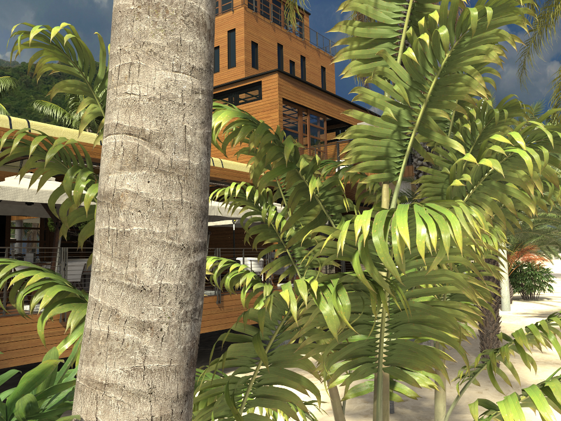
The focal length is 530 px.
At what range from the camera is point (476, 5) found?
3.17 meters

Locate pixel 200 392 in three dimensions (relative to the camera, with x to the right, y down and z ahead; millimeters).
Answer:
(-672, 1531, 4463)

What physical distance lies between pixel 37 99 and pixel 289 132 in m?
26.2

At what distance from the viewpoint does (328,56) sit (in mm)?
37120

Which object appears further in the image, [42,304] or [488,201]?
[488,201]

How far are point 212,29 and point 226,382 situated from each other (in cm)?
199

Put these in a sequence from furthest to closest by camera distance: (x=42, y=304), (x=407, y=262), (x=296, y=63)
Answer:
1. (x=296, y=63)
2. (x=42, y=304)
3. (x=407, y=262)

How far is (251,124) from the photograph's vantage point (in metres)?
3.17

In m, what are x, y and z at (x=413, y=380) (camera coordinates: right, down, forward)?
(0.77, 0.98, 3.08)

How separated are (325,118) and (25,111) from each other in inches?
1003

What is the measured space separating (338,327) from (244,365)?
0.77m

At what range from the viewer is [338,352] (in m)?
2.98

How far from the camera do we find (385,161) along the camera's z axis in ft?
11.2

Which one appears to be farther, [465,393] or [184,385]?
[465,393]

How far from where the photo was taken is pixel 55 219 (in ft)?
27.8

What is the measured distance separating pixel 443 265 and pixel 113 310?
8.83 ft

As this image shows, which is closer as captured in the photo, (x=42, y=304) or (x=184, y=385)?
(x=184, y=385)

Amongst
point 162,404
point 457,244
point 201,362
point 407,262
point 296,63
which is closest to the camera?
point 162,404

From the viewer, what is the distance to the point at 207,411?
9.81 feet

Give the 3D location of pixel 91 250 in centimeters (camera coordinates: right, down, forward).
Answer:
(-709, 150, 1968)

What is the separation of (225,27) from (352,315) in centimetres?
2996

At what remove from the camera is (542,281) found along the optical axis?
29.4 m

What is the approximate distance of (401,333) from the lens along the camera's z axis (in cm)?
300
